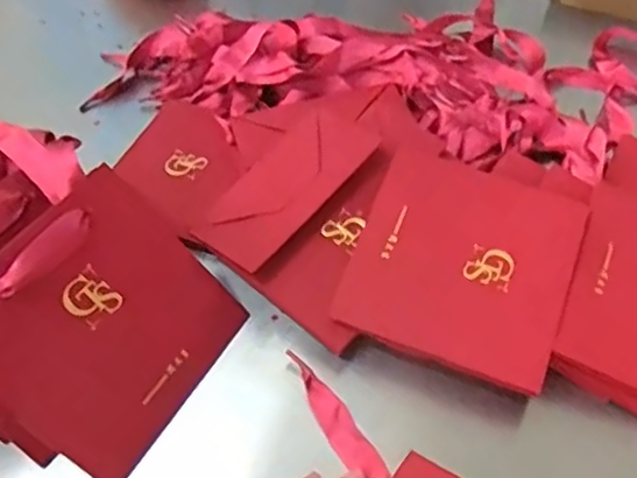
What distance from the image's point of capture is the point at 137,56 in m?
0.65

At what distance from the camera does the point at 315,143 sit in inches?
19.42

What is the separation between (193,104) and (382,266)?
25.7 centimetres

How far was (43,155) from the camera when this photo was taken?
0.43 meters

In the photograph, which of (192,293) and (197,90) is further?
(197,90)

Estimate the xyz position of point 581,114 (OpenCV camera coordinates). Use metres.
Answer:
(0.239, -0.113, 0.608)

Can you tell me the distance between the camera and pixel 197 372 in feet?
1.43

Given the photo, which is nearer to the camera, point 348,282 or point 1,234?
point 1,234

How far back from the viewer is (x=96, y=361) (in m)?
0.40

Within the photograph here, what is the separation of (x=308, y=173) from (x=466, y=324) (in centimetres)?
15.2

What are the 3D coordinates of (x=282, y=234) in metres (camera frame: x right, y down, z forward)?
(-0.024, -0.003, 0.462)

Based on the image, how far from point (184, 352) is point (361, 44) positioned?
30.5 cm

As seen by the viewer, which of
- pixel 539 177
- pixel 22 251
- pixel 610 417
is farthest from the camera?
pixel 539 177

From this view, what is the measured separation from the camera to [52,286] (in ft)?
1.26

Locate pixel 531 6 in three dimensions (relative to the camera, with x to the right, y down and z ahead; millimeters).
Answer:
(258, -282, 813)

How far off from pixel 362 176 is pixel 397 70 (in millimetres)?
133

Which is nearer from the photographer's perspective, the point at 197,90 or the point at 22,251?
the point at 22,251

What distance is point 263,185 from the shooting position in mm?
485

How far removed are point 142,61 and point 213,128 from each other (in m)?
0.14

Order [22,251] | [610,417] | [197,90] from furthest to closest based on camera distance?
[197,90] → [610,417] → [22,251]

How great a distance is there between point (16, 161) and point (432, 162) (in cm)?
27.8

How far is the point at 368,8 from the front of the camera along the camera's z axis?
857mm

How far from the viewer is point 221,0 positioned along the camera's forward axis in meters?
0.94
